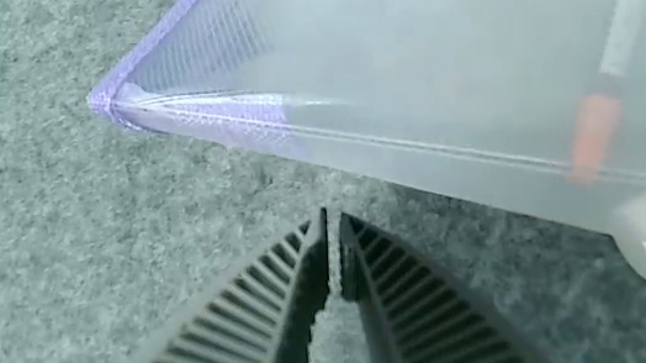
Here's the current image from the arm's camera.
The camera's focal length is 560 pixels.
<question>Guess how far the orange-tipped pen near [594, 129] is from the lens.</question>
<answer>Approximately 160 millimetres</answer>
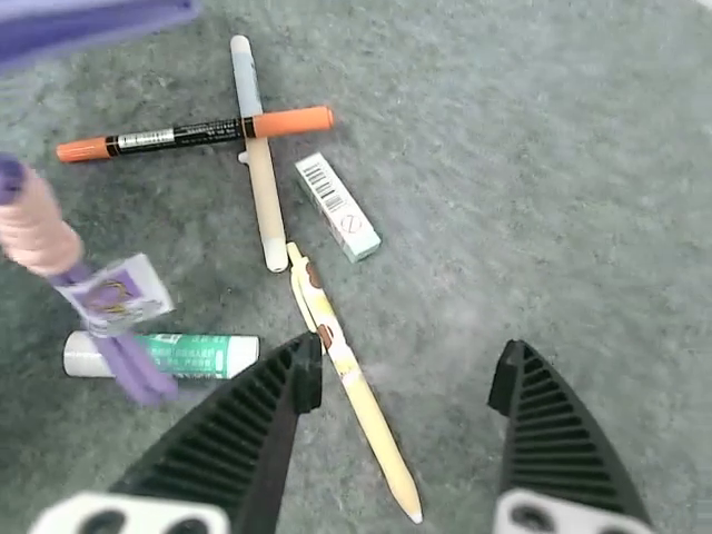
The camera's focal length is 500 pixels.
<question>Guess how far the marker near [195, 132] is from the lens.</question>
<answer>Approximately 265 millimetres</answer>
